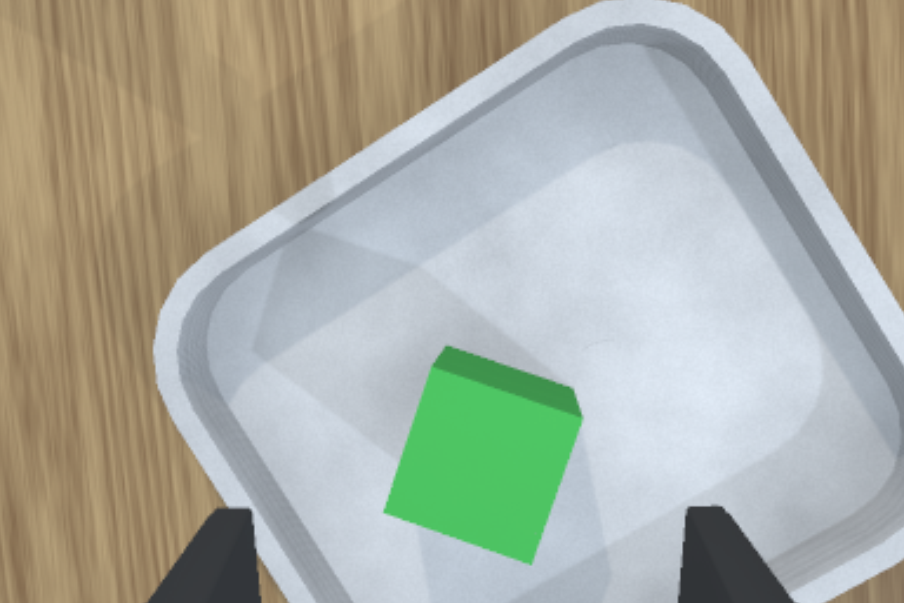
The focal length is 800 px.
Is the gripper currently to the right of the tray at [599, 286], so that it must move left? no
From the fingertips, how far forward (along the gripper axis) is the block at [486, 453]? 5 centimeters
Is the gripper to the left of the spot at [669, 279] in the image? yes
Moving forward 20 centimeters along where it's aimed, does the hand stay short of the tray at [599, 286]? no
